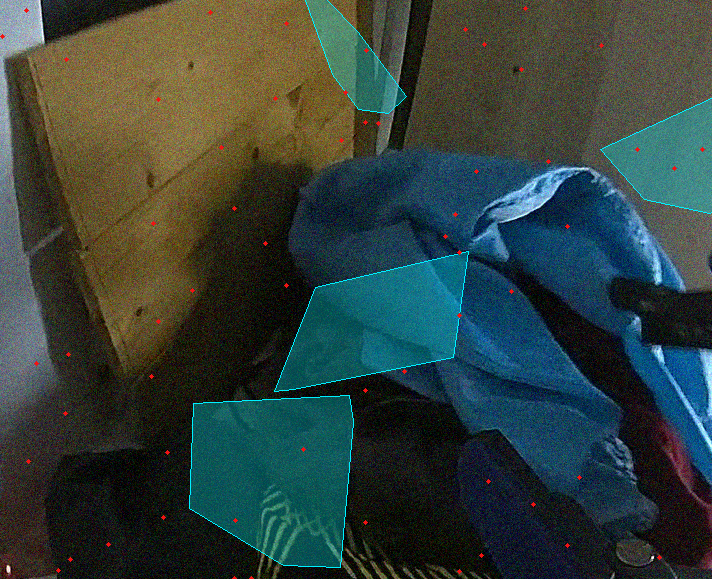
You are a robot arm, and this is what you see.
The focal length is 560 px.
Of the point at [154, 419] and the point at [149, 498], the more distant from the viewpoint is the point at [154, 419].
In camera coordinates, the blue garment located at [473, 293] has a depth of 0.288 m.
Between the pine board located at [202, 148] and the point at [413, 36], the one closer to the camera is the pine board located at [202, 148].
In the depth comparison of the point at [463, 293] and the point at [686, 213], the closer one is the point at [463, 293].
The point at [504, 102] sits 0.478 m from the camera.
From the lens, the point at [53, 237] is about 0.212 m away.
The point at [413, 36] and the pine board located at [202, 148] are 0.316 m apart.
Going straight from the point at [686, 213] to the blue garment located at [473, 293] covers 0.334 m.
